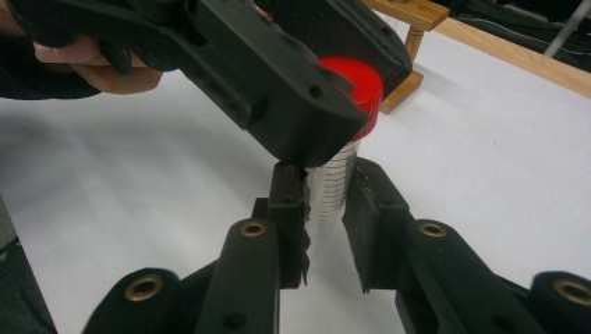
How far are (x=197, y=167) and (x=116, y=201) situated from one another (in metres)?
0.07

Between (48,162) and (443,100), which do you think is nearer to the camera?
(48,162)

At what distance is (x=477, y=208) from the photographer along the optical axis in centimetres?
24.4

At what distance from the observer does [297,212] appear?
7.5cm

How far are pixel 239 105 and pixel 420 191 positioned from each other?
0.720 feet

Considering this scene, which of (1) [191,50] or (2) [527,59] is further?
(2) [527,59]

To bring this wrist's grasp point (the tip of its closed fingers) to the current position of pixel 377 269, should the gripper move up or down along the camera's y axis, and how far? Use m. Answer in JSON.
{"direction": "down", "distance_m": 0.021}

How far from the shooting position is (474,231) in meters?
0.23

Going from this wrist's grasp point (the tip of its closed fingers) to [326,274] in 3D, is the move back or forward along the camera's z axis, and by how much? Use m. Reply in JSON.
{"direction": "forward", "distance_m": 0.096}

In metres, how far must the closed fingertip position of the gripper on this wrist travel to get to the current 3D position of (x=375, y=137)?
0.19

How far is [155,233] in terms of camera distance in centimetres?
22.4

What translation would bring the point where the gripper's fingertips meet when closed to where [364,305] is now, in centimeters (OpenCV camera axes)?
(3.6, 8.4, 8.4)

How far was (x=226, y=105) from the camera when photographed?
74 millimetres

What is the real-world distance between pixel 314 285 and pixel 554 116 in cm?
31.0

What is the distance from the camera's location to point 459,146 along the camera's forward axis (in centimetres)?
28.4

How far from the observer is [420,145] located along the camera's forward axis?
11.21 inches

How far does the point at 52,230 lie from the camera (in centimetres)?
22.3

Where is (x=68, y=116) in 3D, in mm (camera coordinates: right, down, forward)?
(-224, -50, 298)

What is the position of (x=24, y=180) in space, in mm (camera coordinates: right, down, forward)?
(-225, 11, 250)

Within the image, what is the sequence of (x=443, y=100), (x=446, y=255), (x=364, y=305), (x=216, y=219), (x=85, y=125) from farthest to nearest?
(x=443, y=100) > (x=85, y=125) > (x=216, y=219) > (x=364, y=305) > (x=446, y=255)

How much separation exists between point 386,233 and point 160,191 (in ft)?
0.71

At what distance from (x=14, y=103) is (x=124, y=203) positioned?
190 millimetres

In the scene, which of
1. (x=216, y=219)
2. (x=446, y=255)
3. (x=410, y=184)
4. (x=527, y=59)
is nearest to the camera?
(x=446, y=255)

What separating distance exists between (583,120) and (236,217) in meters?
0.36

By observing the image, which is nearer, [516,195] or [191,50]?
[191,50]

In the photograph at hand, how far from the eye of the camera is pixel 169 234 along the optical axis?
22.4 cm

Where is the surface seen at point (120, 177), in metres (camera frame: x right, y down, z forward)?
(-0.147, 0.009, 0.254)
